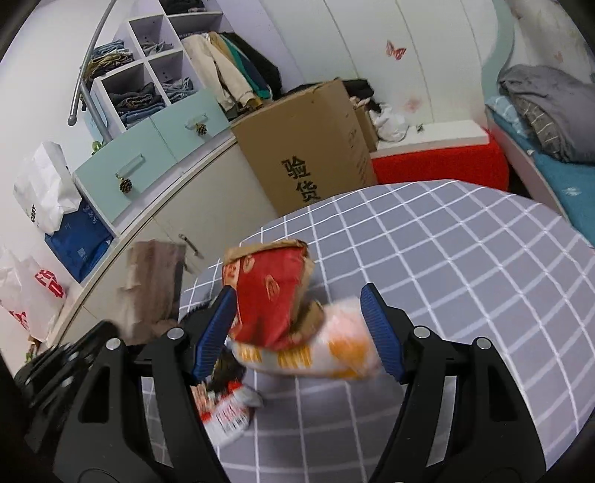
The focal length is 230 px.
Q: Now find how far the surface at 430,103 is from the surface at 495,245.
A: 135 centimetres
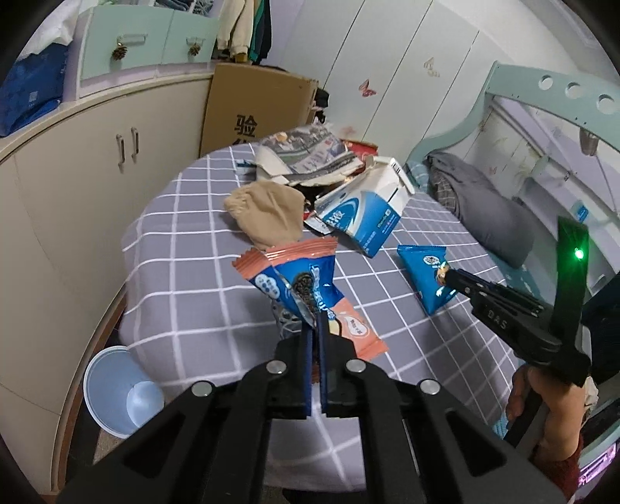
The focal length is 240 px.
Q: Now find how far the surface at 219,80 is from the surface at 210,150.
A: 36 centimetres
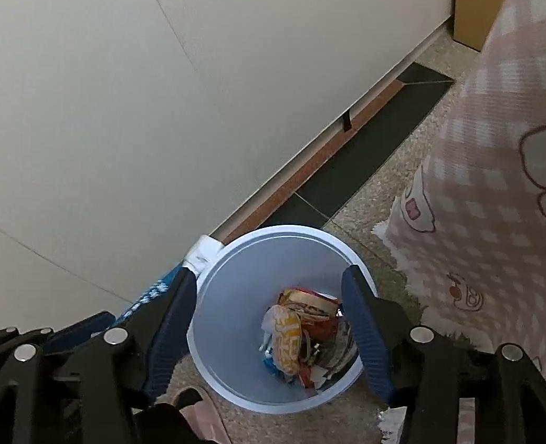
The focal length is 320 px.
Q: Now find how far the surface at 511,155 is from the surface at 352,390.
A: 55 centimetres
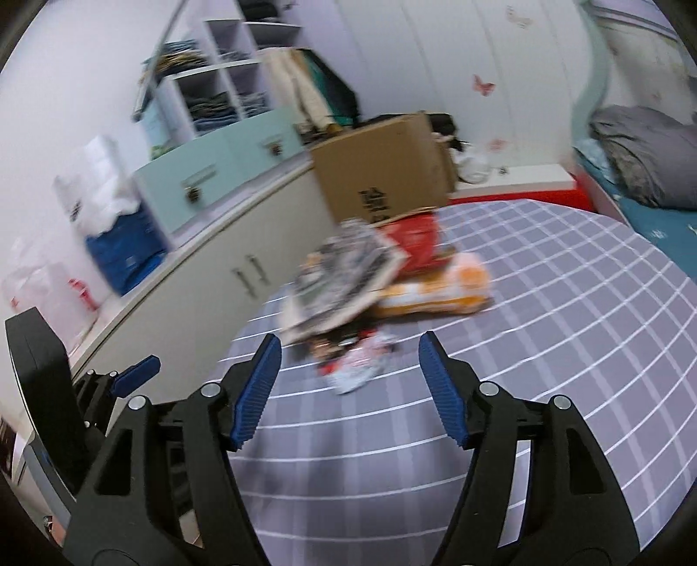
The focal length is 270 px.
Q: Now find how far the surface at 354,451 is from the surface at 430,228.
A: 20 centimetres
